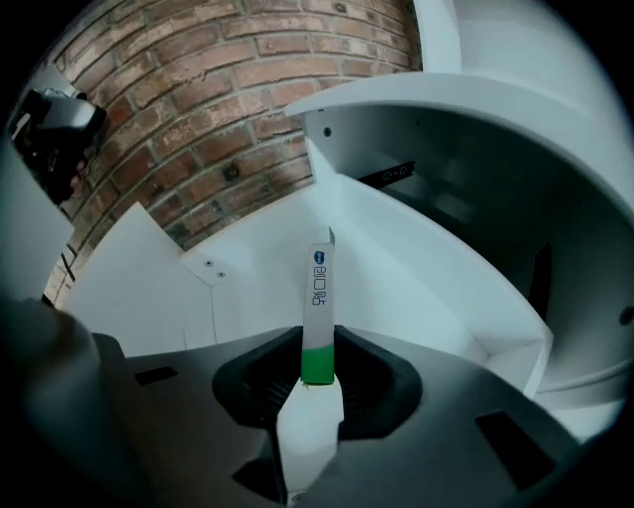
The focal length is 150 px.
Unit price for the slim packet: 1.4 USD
Which one is less deep in the scene, point (x=251, y=262) or the slim white stick packet at pixel (x=319, y=288)? -> the slim white stick packet at pixel (x=319, y=288)
Which sits further from the lens, point (x=307, y=129) or point (x=387, y=146)? -> point (x=387, y=146)
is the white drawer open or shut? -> The white drawer is open.
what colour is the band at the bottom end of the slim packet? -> green
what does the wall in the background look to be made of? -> It looks like it's made of brick.
Looking at this photo, what's the depth of point (x=219, y=142)? In cm, please. -> 22.8 cm
What distance is there between the slim white stick packet at pixel (x=319, y=288) and point (x=421, y=338)? In cm, please. -> 14.3 cm
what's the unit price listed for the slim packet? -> The listed unit price is 1.4 USD.
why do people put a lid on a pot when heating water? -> A lid keeps the heat in so the water boils faster.
